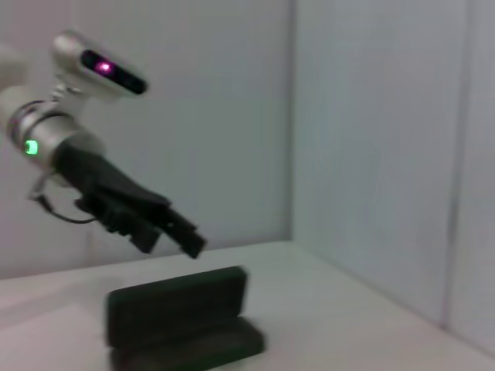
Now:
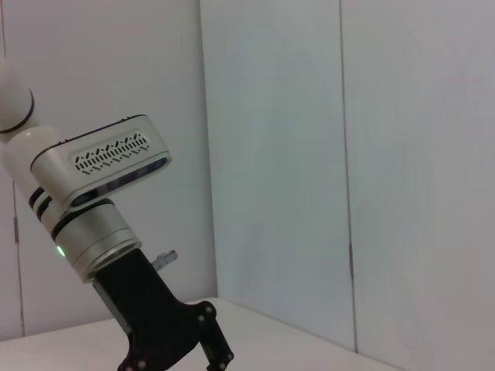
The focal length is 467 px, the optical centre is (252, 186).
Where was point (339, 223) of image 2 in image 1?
[438, 172]
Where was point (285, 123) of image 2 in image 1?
[378, 42]
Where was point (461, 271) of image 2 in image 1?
out of view
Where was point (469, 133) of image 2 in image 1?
out of view
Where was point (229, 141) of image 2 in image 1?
[309, 67]
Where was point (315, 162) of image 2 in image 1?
[412, 93]
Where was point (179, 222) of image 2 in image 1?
[250, 159]
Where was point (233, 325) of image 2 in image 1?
[302, 275]
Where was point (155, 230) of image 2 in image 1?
[224, 166]
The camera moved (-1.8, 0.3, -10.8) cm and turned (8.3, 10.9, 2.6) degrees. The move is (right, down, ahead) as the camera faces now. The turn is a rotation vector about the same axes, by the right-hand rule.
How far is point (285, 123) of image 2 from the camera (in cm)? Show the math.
Same point in image 1: (378, 42)
Lens distortion: small
Corrected for the turn = (378, 42) rotated by (-8.3, -10.9, -2.6) degrees = (279, 114)
Disparity in y = 114 - 123 = -9 px, too small to triangulate
Depth ≈ 76.8 cm
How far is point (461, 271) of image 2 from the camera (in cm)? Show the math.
Same point in image 1: out of view, so can't triangulate
Depth ≈ 52.0 cm
